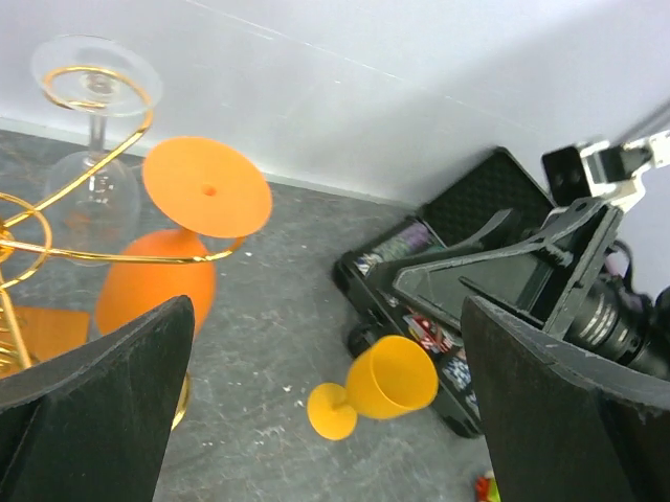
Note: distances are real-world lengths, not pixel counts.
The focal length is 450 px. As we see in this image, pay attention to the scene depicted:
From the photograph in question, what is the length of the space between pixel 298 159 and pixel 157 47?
286 mm

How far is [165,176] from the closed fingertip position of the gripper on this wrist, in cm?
15.1

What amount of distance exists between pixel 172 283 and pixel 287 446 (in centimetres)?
32.8

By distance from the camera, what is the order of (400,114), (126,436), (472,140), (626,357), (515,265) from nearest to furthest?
1. (126,436)
2. (515,265)
3. (626,357)
4. (400,114)
5. (472,140)

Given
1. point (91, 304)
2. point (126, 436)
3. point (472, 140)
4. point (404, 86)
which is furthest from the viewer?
point (472, 140)

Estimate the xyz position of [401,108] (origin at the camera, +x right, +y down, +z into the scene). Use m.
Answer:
(0.106, -0.228, 0.723)

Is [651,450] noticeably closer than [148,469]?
Yes

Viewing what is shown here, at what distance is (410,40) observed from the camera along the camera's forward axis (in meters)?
0.622

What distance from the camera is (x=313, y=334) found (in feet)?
2.129

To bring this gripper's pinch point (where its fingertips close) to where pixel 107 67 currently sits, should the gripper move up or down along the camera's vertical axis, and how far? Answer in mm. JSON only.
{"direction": "up", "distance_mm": 131}

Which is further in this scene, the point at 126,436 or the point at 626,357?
the point at 626,357

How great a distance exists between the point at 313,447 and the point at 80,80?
473mm

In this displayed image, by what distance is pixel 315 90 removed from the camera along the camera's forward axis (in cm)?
66.5

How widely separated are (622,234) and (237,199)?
0.856 metres

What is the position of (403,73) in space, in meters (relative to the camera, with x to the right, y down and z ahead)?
(0.101, -0.263, 0.668)

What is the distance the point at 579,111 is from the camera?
0.799 m

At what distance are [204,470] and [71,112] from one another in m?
0.500

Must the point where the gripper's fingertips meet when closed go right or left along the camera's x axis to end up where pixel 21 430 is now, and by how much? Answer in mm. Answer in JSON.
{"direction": "left", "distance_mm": 44}

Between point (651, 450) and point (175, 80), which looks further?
point (175, 80)

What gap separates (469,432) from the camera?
0.649 meters

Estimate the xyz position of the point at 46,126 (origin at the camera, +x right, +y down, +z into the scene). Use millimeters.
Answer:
(-397, -172, 618)

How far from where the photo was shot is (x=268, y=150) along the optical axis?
0.750 meters

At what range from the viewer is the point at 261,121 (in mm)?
698

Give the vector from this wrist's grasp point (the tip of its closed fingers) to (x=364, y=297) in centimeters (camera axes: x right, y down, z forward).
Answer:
(4.6, 5.1, 52.9)

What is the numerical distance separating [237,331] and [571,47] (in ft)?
2.110

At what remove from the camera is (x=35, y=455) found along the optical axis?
0.225ft

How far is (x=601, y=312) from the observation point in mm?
264
